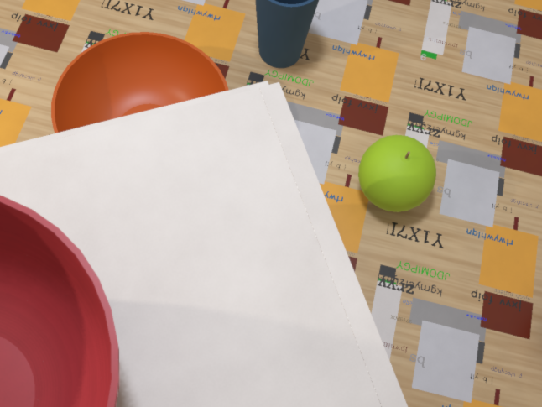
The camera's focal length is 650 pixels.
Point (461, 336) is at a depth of 60.0 cm.
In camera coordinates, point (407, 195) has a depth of 59.3 cm.
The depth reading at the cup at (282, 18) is 61.2 cm.
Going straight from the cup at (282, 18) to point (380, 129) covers 15.6 cm.
